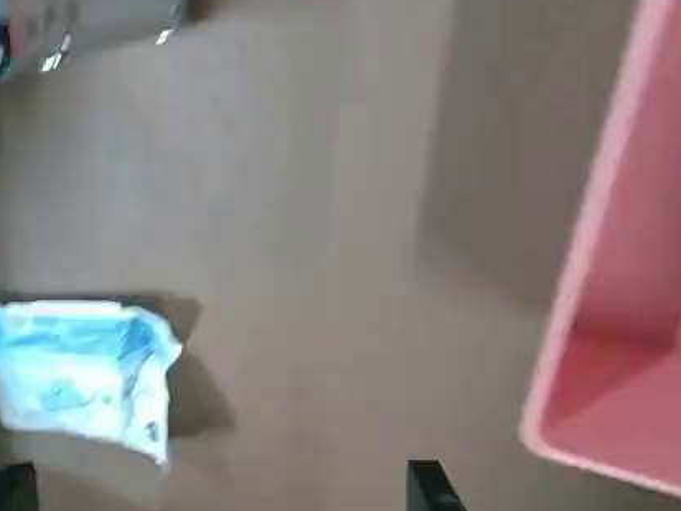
(1) How far ahead of the fingertips is the pink box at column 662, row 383, measured along the gripper's pointing direction? Answer in cm. Number only.
Solution: 16.3
(2) Determine if the pink box is positioned left of the end effector.
Solution: No.
